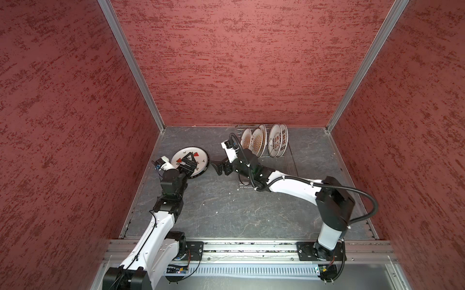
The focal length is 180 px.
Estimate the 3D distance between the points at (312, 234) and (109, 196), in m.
0.92
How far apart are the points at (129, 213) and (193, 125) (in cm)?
65.9
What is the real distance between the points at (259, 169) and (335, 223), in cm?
29.3
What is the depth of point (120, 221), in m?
0.85
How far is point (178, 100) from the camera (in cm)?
111.6
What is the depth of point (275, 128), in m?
1.05
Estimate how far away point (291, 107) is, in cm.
115.4
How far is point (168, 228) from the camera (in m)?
0.55
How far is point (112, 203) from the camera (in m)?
0.79
